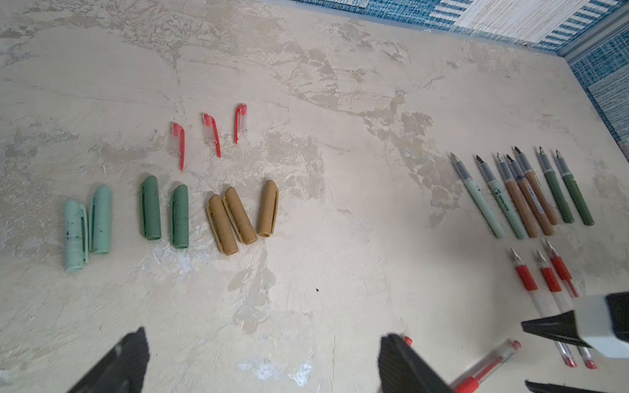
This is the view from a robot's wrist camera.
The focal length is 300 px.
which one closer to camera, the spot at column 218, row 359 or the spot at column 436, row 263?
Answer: The spot at column 218, row 359.
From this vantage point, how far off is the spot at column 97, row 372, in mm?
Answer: 69 millimeters.
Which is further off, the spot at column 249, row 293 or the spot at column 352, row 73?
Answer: The spot at column 352, row 73.
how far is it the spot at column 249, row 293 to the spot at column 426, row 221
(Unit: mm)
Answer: 248 millimeters.
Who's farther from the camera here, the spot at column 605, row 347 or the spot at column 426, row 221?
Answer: The spot at column 426, row 221.
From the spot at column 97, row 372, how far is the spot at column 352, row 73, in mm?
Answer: 457 millimeters.
